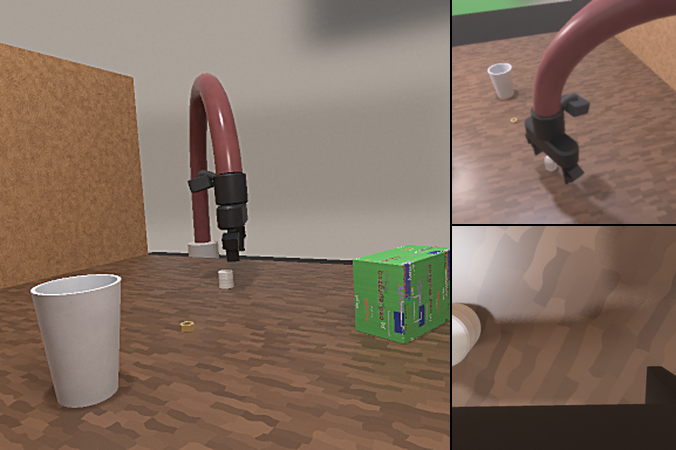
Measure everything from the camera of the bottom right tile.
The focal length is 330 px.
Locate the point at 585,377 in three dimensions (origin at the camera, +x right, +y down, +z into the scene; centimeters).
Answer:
(1.1, 2.2, 18.1)

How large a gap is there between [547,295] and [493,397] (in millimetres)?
64

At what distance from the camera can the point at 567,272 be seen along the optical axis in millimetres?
166

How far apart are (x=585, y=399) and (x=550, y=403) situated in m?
0.019

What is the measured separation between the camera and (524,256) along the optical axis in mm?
163

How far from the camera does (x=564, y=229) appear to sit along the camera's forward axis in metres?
0.161

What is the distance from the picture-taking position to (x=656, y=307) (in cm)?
17.4

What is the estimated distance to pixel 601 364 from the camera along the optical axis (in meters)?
0.180

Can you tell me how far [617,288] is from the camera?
0.170 m

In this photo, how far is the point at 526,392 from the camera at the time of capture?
18.1 cm

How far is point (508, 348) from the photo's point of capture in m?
0.174

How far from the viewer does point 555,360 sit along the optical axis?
0.582 feet

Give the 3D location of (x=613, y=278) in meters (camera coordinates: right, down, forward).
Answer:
(0.025, -0.031, 0.168)

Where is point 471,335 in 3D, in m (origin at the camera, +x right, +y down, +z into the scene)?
(-0.042, -0.001, 0.148)
